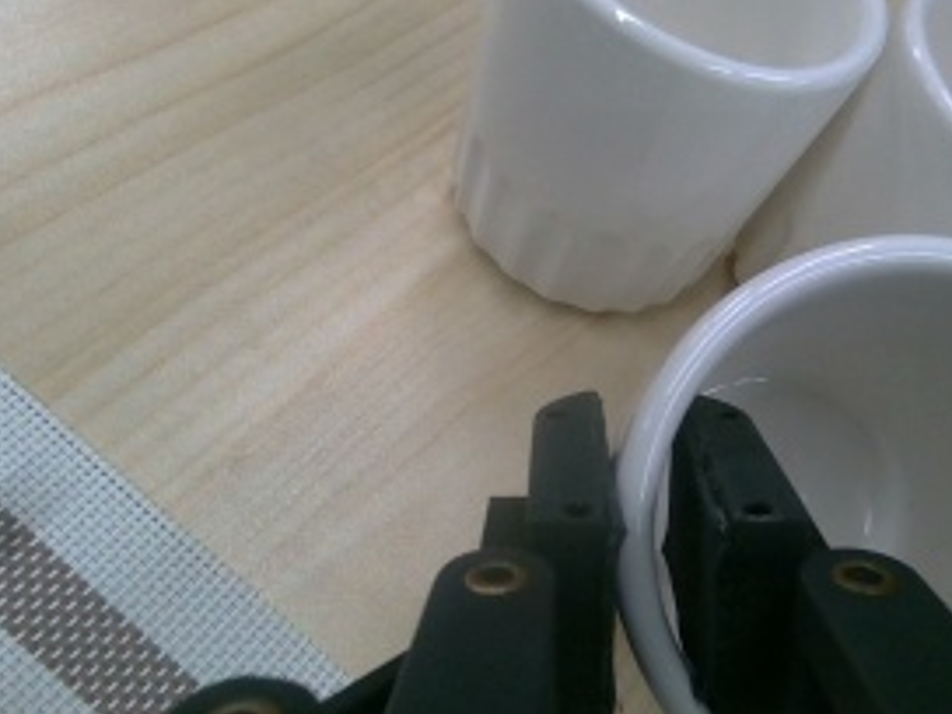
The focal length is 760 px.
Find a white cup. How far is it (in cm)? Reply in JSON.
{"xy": [659, 92], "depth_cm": 10.8}
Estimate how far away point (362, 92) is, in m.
0.173
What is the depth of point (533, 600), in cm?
6.8
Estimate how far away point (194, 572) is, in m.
0.121
